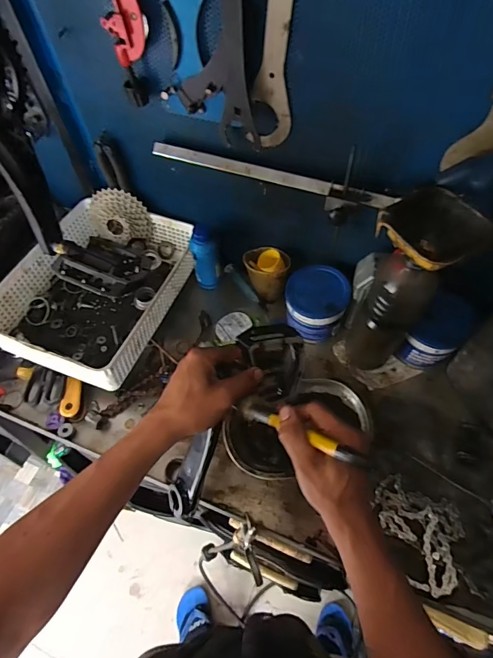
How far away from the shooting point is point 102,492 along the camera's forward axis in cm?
37.6

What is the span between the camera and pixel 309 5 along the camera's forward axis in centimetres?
41.7

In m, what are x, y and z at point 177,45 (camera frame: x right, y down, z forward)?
(-0.082, -0.338, 0.484)

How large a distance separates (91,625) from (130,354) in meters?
1.045

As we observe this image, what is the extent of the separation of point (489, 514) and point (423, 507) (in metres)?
0.086

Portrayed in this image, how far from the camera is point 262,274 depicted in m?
0.707

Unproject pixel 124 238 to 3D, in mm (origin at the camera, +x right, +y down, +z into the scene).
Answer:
(-230, -169, 761)

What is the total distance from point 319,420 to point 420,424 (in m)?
0.306

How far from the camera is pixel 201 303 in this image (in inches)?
31.25

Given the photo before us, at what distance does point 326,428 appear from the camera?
1.332ft

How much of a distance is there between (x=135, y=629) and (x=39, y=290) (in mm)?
1079

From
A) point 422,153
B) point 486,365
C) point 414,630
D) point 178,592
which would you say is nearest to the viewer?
point 414,630

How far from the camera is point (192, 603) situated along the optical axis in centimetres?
121.0

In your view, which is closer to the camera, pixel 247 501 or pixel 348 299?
pixel 247 501

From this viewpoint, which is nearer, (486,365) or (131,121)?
(486,365)

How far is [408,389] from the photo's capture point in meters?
0.668

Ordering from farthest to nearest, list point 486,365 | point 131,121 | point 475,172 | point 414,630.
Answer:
point 131,121 → point 486,365 → point 475,172 → point 414,630

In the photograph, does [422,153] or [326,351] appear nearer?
[422,153]

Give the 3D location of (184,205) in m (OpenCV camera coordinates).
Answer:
(-0.111, -0.222, 0.729)

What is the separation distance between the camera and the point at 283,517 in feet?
1.913

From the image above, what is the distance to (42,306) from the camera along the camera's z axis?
0.704 m

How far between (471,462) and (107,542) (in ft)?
3.638

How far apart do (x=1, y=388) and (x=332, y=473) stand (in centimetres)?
60.2
